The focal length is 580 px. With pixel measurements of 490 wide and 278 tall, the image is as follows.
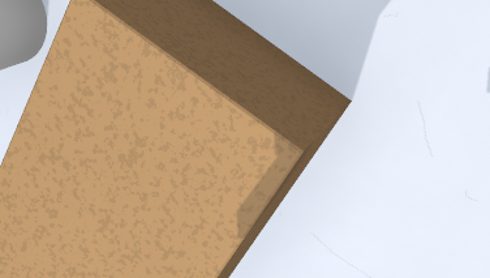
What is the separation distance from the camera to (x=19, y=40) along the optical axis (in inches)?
11.81

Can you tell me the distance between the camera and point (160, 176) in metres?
0.208

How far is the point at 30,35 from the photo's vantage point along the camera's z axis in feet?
1.012

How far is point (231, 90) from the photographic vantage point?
0.199m

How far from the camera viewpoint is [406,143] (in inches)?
10.62
